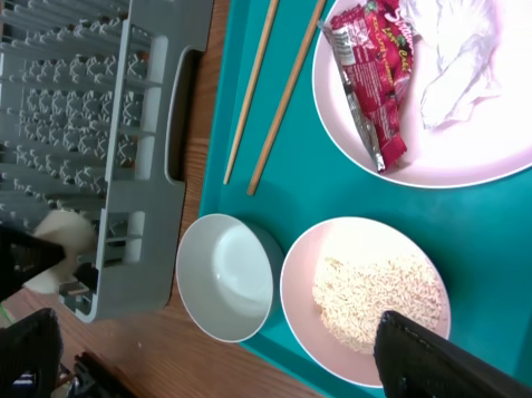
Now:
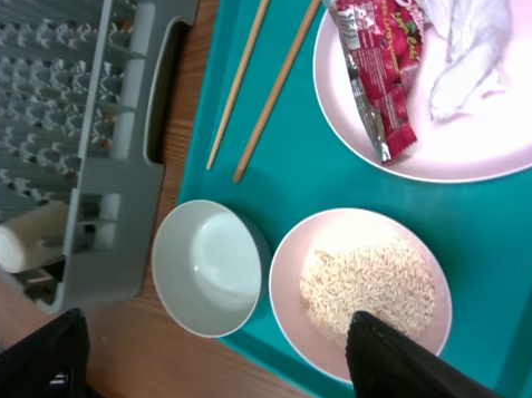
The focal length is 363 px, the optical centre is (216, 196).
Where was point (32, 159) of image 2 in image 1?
[71, 181]
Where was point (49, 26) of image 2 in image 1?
[80, 59]
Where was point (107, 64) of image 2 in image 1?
[130, 92]
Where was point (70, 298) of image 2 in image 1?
[104, 308]
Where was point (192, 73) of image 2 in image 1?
[206, 94]
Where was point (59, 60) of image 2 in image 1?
[90, 90]
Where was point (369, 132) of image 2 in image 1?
[365, 143]
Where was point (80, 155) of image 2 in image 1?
[107, 179]
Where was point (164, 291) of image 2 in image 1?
[187, 300]
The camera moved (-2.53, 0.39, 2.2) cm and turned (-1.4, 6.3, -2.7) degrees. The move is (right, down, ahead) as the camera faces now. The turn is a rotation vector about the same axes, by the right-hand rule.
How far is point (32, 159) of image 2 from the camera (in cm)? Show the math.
In image 1: (71, 181)
Lens distortion: small
Corrected for the turn = (71, 181) rotated by (1.4, -6.3, 2.7) degrees = (23, 163)
Shift in x = 23 − 32 = -9 px, too small to triangulate
Estimated depth ≈ 54.3 cm
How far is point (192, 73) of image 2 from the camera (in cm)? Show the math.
In image 1: (206, 94)
Lens distortion: small
Corrected for the turn = (206, 94) rotated by (1.4, -6.3, 2.7) degrees = (171, 82)
Shift in x = 171 − 192 = -21 px
Pixels from centre = 171 − 216 = -45 px
Depth = (focal length × move right − pixels from centre × move ahead) ÷ shift = (363 × (-2.53) − (-45) × 2.2) ÷ (-21) = (-918.39 − (-99)) ÷ (-21) = -819.39 ÷ (-21) = 39.0 cm
